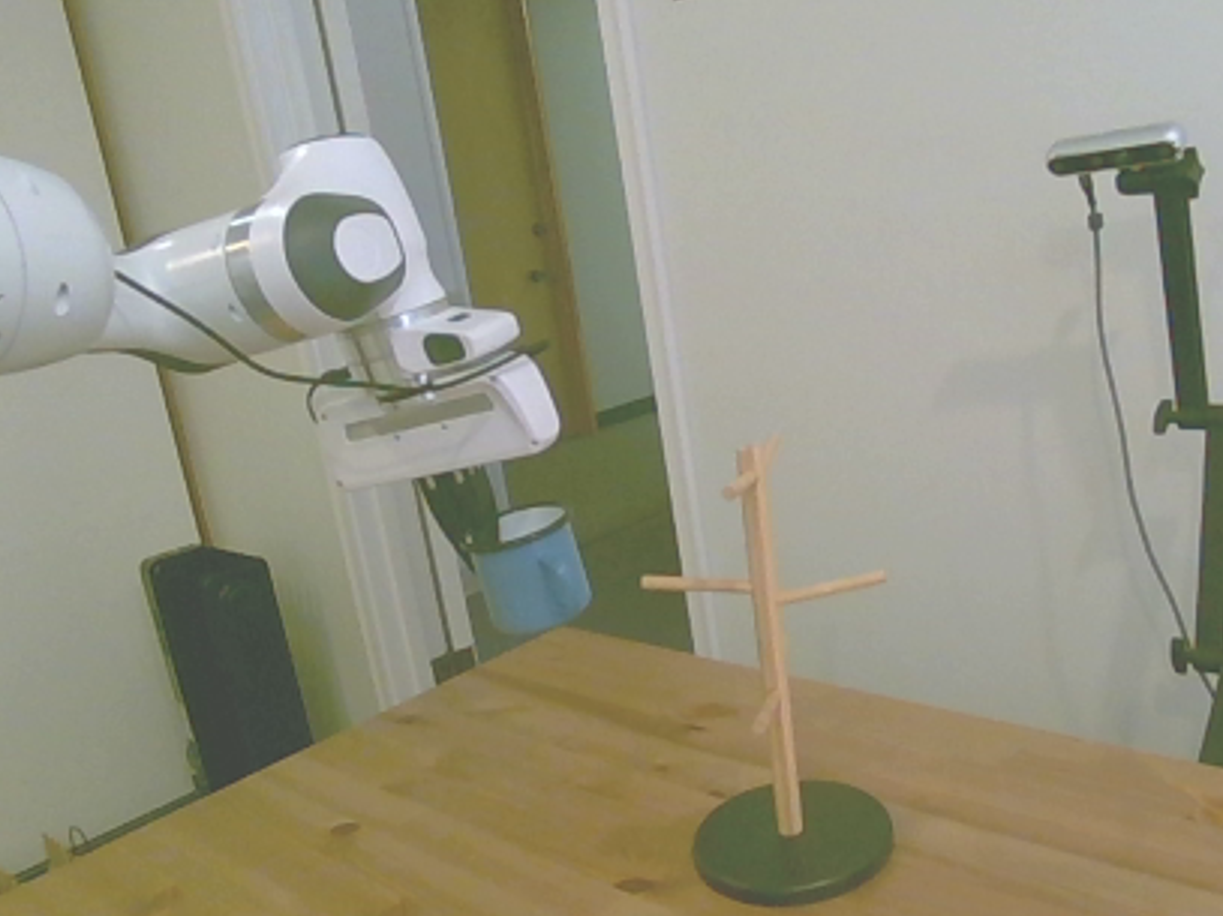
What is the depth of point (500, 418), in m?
0.87
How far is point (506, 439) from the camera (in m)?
0.88
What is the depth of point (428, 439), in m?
0.90
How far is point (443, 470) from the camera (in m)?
0.92
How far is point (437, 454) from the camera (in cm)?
90.5
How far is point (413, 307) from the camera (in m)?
0.86
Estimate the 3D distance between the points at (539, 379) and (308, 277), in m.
0.19
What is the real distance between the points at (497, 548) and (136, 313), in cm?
31.1
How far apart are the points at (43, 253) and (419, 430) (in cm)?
36.8
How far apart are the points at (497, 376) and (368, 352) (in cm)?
9.6
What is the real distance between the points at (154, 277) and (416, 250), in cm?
17.5
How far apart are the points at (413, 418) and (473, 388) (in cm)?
6.2
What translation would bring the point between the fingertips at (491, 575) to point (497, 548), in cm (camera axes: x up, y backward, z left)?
2.2, 0.9, -0.7
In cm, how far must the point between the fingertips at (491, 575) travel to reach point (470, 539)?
3.6
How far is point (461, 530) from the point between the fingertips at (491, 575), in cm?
4.7
